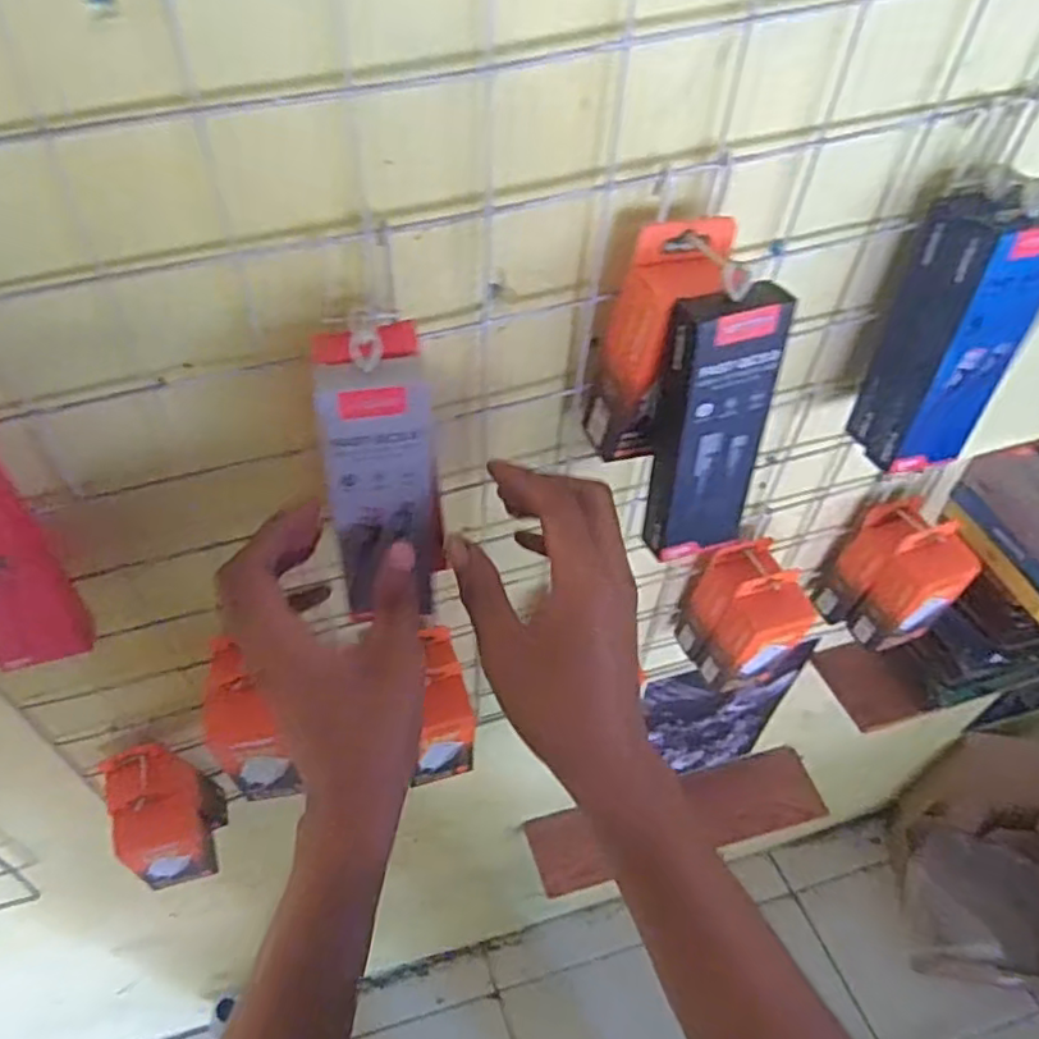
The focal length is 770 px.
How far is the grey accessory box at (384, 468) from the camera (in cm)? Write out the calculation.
Opposite edges: (386, 320), (424, 618)
Physical span ~ 15.2 cm
Apparent span = sqrt((424 - 386)**2 + (618 - 320)**2) = 300 px
Distance = focal length * physical span / apparent span = 770 * 15.2 / 300 = 39.0 cm
